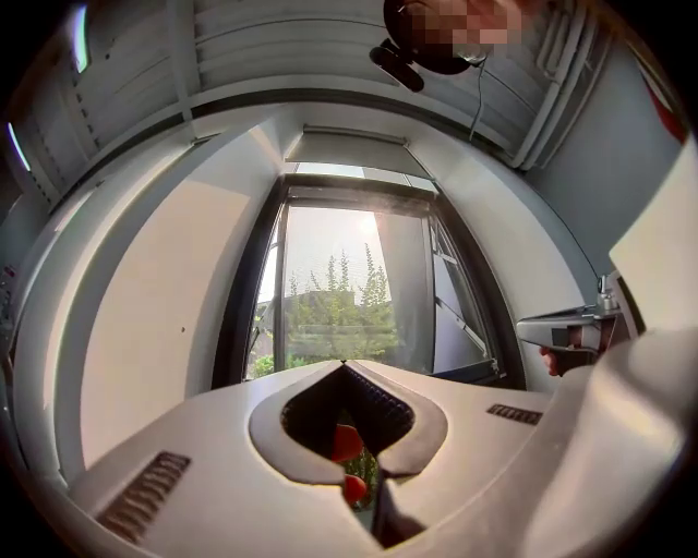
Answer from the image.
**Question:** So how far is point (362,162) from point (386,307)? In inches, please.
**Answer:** 27.2in

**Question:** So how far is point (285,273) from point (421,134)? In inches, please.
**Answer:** 46.3in

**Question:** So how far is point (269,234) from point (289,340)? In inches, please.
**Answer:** 16.3in

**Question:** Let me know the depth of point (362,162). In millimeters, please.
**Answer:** 688mm

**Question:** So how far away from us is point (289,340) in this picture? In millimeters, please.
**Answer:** 622mm

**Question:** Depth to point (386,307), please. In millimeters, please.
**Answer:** 707mm

